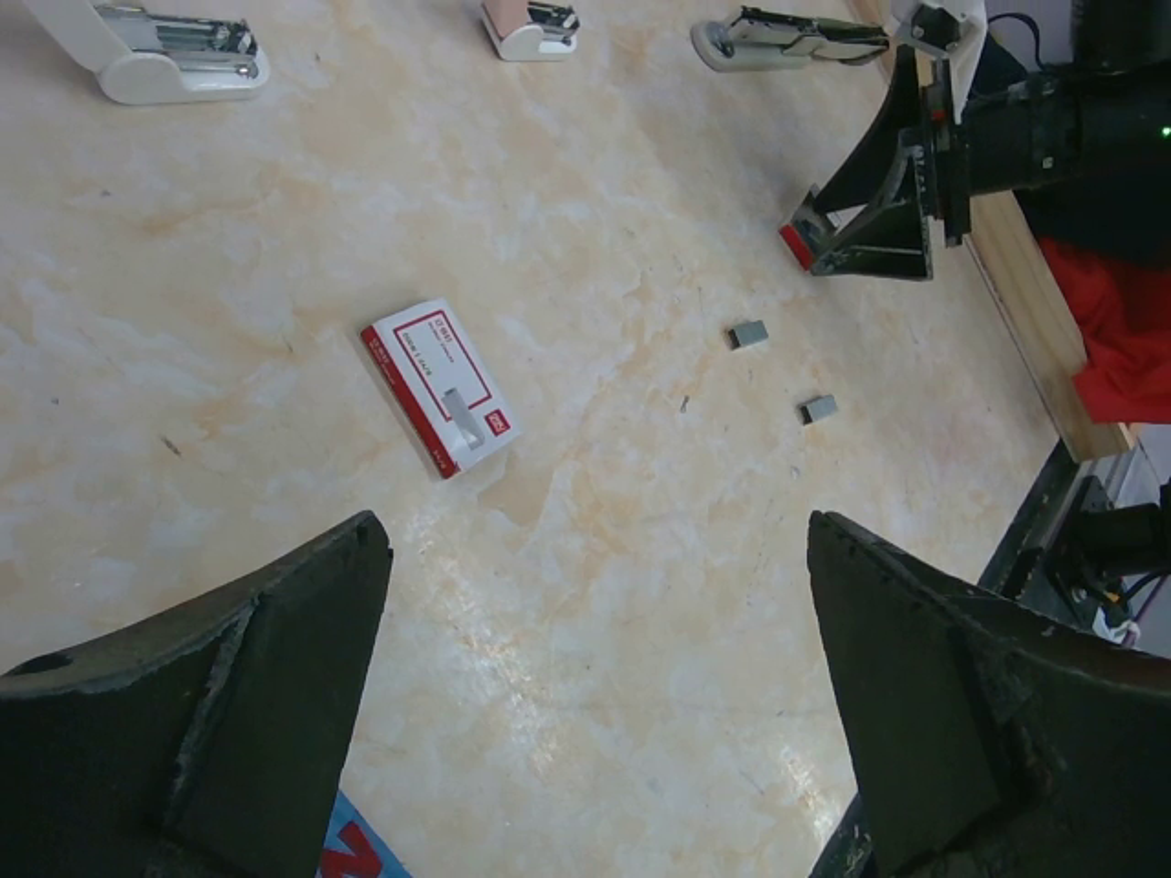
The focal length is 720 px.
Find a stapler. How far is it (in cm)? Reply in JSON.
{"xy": [149, 59], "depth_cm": 24.5}
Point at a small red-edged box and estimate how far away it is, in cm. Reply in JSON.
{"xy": [425, 355], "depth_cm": 29.1}
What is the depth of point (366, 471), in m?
0.275
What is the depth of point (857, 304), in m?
0.549
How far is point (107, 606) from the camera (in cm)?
21.4
